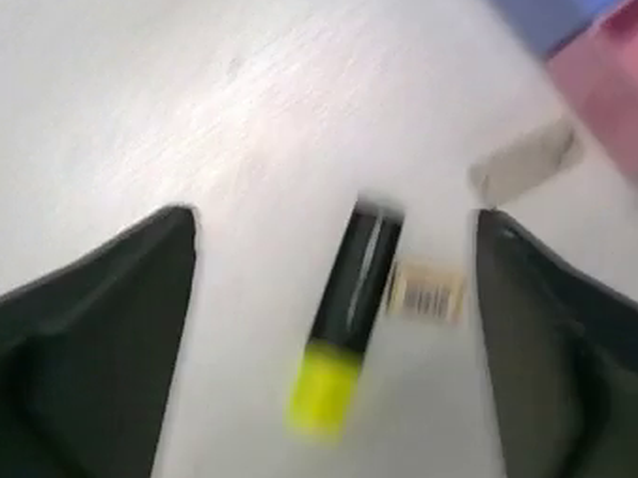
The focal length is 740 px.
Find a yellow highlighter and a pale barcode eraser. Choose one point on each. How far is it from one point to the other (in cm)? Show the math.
Yellow highlighter: pixel (349, 307), depth ≈ 32.9 cm
Pale barcode eraser: pixel (430, 292), depth ≈ 33.5 cm
Offset across the image ≈ 3.7 cm
Depth offset = 33.5 - 32.9 = 0.6 cm
Distance = √(offset across the image² + depth offset²) = √(3.7² + 0.6²) = 3.7 cm
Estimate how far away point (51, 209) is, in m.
0.34
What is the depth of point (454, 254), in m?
0.35
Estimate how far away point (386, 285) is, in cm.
34.0
